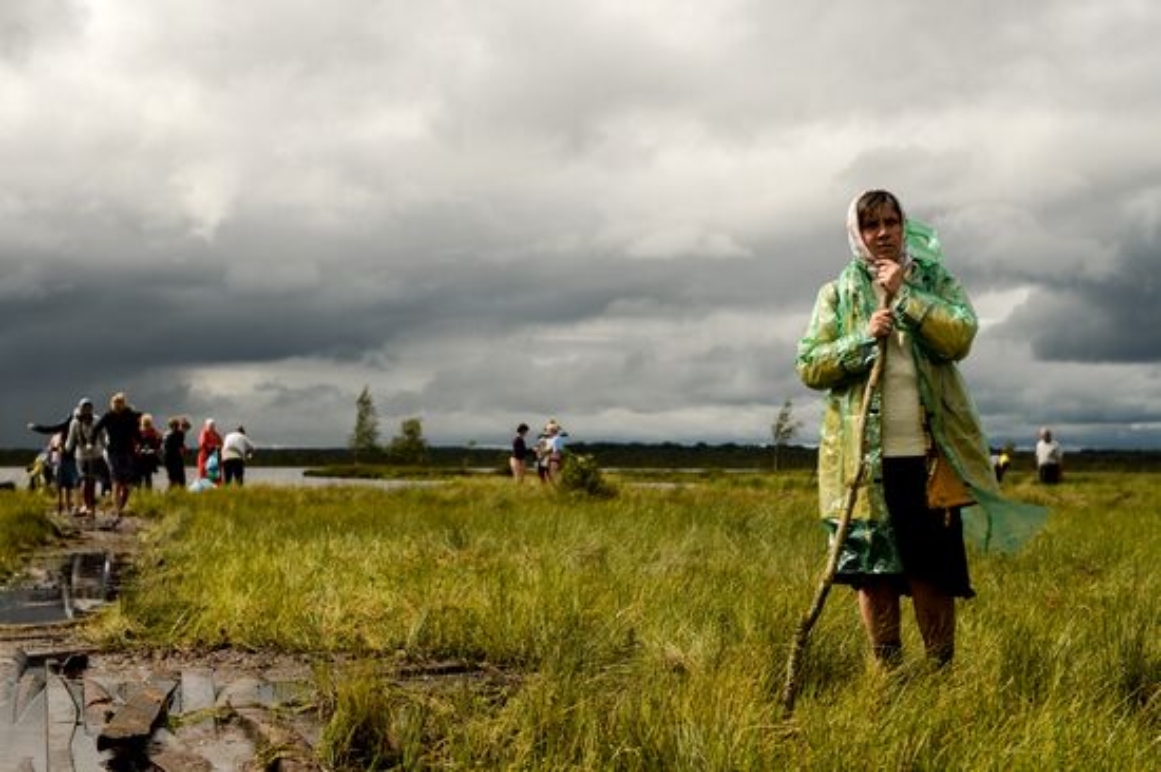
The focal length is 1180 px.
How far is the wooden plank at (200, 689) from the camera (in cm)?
513.7
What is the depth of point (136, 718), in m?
4.451
